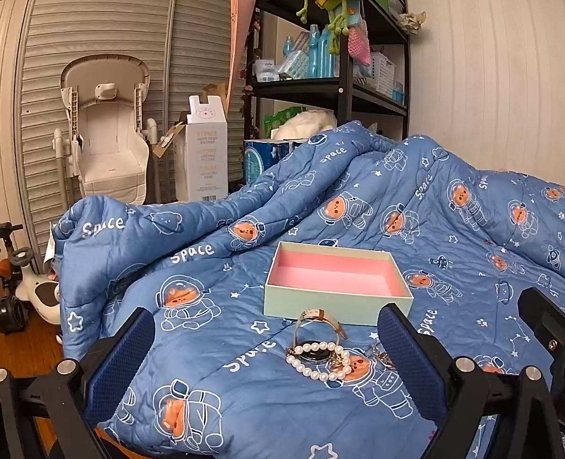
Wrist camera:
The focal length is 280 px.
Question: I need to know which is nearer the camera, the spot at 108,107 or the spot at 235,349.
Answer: The spot at 235,349.

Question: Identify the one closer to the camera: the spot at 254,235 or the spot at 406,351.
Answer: The spot at 406,351.

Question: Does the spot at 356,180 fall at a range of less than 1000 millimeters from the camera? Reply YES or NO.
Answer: YES.

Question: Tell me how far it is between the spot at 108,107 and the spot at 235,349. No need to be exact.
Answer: 1382 millimeters.

